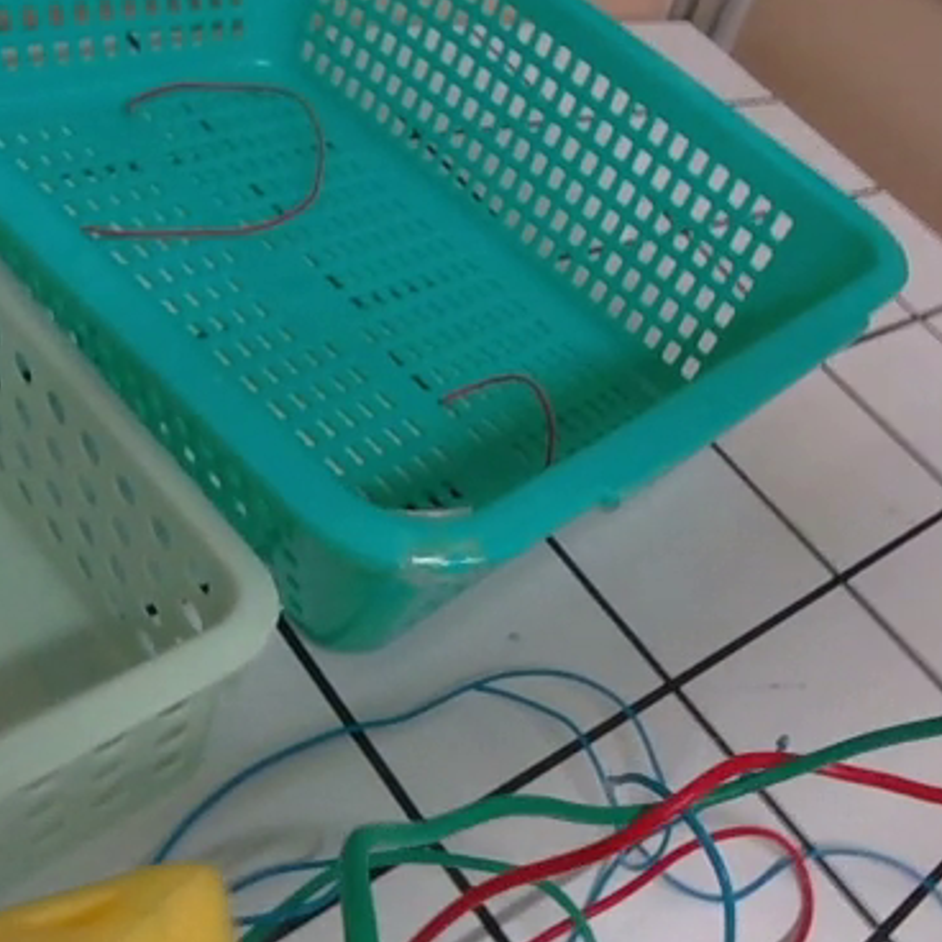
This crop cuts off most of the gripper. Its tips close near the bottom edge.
Which is nearer the gripper, the teal basket near 551,270 or the white basket near 29,607? Return JSON.
Answer: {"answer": "white basket"}
